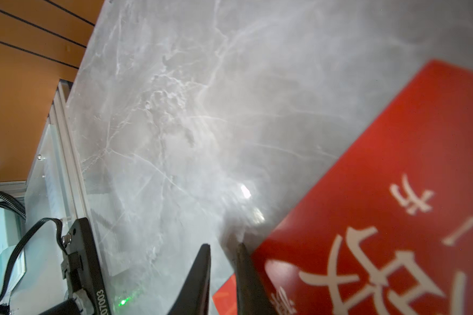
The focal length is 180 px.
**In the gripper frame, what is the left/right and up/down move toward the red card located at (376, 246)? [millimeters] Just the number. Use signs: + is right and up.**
[+56, +30]

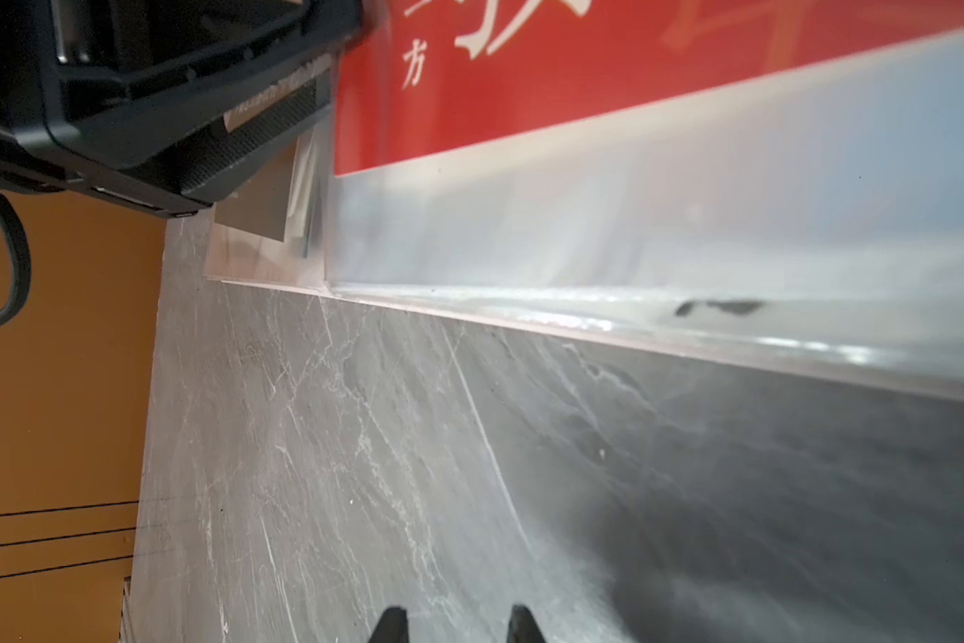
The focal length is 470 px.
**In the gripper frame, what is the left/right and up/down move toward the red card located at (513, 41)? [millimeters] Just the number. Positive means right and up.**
[+12, +100]

